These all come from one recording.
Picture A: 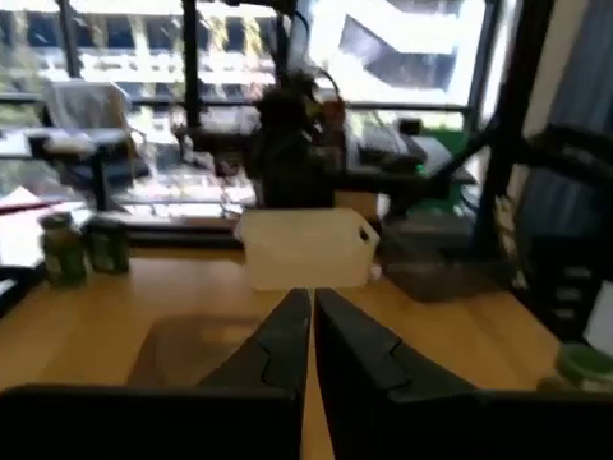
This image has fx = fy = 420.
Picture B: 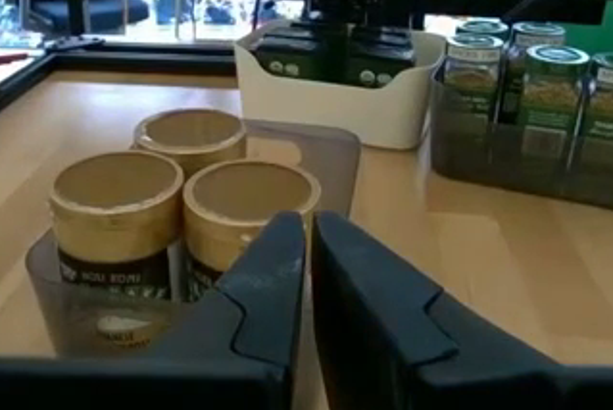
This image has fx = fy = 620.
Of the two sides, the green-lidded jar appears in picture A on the left.
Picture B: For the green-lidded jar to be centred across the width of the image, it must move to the left.
